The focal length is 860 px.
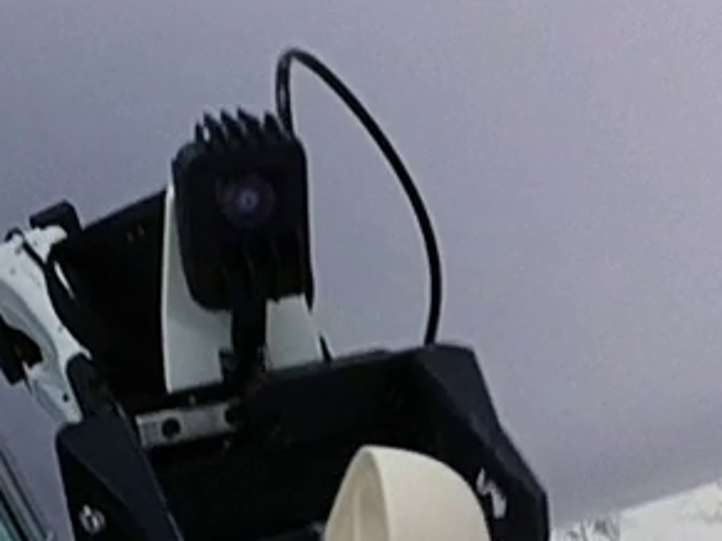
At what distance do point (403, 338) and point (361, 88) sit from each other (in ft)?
0.683

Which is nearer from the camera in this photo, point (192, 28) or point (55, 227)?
point (55, 227)

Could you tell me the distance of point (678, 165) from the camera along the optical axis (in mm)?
668

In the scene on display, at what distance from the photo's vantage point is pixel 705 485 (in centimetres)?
74.3

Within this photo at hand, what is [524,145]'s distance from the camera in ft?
2.186

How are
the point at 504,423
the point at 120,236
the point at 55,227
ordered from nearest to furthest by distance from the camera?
1. the point at 120,236
2. the point at 55,227
3. the point at 504,423

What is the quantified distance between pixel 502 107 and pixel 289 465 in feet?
1.514

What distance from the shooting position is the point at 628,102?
655 mm

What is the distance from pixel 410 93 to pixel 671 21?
8.62 inches

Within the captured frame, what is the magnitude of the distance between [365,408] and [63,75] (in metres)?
0.501

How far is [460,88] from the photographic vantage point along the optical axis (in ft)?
2.147

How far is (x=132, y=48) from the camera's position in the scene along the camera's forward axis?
2.120 ft

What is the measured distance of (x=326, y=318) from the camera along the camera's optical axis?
70.8 cm

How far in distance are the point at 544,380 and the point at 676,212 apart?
0.595 feet

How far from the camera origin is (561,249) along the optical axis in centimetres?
68.9

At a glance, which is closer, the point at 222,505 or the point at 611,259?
the point at 222,505

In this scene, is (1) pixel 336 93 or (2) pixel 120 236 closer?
(2) pixel 120 236

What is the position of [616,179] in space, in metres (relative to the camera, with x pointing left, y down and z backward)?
(-0.207, -0.074, -0.673)

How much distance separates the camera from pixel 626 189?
675mm

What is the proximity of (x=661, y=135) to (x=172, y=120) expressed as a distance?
15.42 inches

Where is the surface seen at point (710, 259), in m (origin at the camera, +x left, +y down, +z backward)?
(-0.298, -0.013, -0.690)

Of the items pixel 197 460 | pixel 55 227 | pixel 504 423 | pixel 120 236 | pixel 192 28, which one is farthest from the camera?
pixel 504 423

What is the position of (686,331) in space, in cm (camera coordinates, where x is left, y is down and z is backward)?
(-28.3, 4.8, -70.7)
